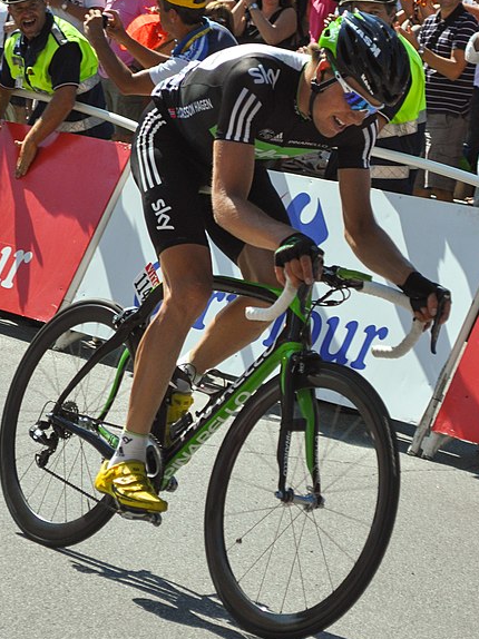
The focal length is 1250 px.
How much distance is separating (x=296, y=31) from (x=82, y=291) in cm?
271

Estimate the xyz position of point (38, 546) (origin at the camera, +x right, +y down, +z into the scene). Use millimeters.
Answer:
(-763, 860, 4734)

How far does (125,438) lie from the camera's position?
438 centimetres

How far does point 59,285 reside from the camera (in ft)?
27.2

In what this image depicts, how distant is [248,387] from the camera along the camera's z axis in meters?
4.23

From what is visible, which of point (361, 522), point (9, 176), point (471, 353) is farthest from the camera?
point (9, 176)

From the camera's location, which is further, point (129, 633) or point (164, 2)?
point (164, 2)

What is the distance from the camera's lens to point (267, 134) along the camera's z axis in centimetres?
427

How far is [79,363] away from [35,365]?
177 mm

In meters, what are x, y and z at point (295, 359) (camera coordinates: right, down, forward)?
(0.18, 0.13, 4.02)

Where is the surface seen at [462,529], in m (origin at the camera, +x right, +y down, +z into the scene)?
(1.00, 0.94, 5.59)

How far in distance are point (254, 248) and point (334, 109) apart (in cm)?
73

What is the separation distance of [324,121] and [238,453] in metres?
1.13

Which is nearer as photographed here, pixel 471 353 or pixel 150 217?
pixel 150 217

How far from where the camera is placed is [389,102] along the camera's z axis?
156 inches

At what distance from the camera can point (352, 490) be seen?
394 cm

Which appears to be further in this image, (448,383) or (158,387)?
(448,383)

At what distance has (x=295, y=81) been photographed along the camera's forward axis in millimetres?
4205

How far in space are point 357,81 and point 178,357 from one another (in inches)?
47.4

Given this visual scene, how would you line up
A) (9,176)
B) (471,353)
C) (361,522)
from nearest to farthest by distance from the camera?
(361,522) < (471,353) < (9,176)

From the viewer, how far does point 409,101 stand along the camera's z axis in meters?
7.70

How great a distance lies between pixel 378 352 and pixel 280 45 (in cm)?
584

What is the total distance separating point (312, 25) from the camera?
10.5 m
